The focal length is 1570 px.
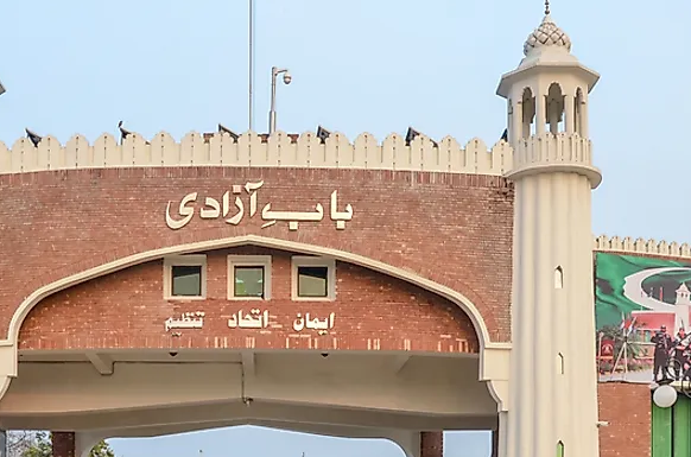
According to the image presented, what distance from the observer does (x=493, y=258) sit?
27.9 meters

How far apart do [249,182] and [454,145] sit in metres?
3.74

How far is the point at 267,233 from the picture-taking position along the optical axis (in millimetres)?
27331

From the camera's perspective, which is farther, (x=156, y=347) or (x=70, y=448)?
(x=70, y=448)

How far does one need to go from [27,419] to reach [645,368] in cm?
1275

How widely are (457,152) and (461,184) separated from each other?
611 mm

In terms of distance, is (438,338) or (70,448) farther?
(70,448)

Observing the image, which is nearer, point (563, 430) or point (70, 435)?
point (563, 430)

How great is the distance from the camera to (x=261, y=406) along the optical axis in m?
32.2

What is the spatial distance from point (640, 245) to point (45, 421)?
12881 mm

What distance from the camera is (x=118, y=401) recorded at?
3076 centimetres

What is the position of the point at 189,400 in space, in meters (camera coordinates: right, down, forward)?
(-3.04, 3.36, 30.49)

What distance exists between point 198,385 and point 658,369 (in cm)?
874

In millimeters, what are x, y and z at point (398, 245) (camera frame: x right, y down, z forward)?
(918, 291, 27537)

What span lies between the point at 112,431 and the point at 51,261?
8648 millimetres

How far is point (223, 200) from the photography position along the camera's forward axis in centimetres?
2741

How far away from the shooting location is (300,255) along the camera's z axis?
91.2 ft

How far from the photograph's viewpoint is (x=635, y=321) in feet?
95.9

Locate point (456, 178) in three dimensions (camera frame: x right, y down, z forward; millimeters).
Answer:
(1962, -882, 28060)

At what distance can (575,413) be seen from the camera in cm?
2723

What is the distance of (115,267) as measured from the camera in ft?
89.0
